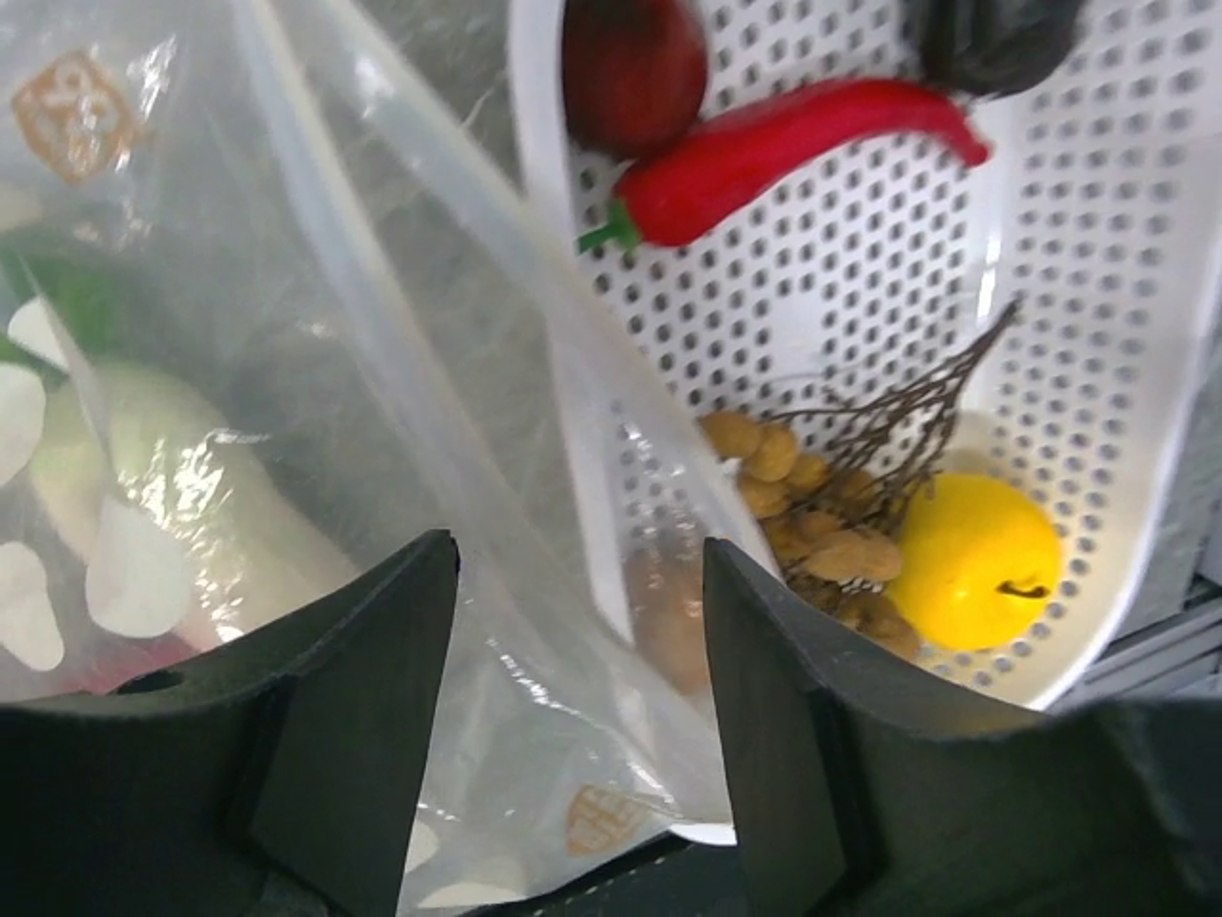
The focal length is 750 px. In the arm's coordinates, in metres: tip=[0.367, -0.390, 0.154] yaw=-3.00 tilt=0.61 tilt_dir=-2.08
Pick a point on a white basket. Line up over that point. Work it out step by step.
White basket: at (881, 256)
Where the gripper would land: (445, 372)
Error right in the picture: about 0.178 m
Error up in the picture: about 0.033 m
Picture right, in the arm's axes = (cos(yaw), sin(yaw)) = (cos(-3.00), sin(-3.00)) = (-0.990, -0.141)
Picture up, in the arm's axes = (-sin(yaw), cos(yaw)) = (0.141, -0.990)
Move = error right * picture right + error up * picture up = 0.178 * (-0.990, -0.141) + 0.033 * (0.141, -0.990) = (-0.172, -0.058) m
Target = tip + move = (0.367, -0.390) + (-0.172, -0.058) = (0.195, -0.448) m
Distance to move = sqrt((-0.172)^2 + (-0.058)^2) = 0.182 m
Lined up to begin with (within 0.02 m)? 0.182 >= 0.02, so no
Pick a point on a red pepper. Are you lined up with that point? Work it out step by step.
Red pepper: at (680, 191)
Where the gripper would land: (445, 372)
Error right in the picture: about 0.071 m
Error up in the picture: about 0.062 m
Picture right, in the arm's axes = (cos(yaw), sin(yaw)) = (cos(-3.00), sin(-3.00)) = (-0.990, -0.141)
Picture up, in the arm's axes = (-sin(yaw), cos(yaw)) = (0.141, -0.990)
Move = error right * picture right + error up * picture up = 0.071 * (-0.990, -0.141) + 0.062 * (0.141, -0.990) = (-0.062, -0.071) m
Target = tip + move = (0.367, -0.390) + (-0.062, -0.071) = (0.305, -0.461) m
Distance to move = sqrt((-0.062)^2 + (-0.071)^2) = 0.094 m
Lined up (within 0.02 m)? 0.094 >= 0.02, so no
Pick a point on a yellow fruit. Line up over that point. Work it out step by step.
Yellow fruit: at (982, 549)
Where the gripper would land: (445, 372)
Error right in the picture: about 0.203 m
Error up in the picture: about -0.078 m
Picture right, in the arm's axes = (cos(yaw), sin(yaw)) = (cos(-3.00), sin(-3.00)) = (-0.990, -0.141)
Picture up, in the arm's axes = (-sin(yaw), cos(yaw)) = (0.141, -0.990)
Move = error right * picture right + error up * picture up = 0.203 * (-0.990, -0.141) + (-0.078) * (0.141, -0.990) = (-0.212, 0.049) m
Target = tip + move = (0.367, -0.390) + (-0.212, 0.049) = (0.155, -0.341) m
Distance to move = sqrt((-0.212)^2 + 0.049^2) = 0.218 m
Lined up to begin with (within 0.02 m)? 0.218 >= 0.02, so no
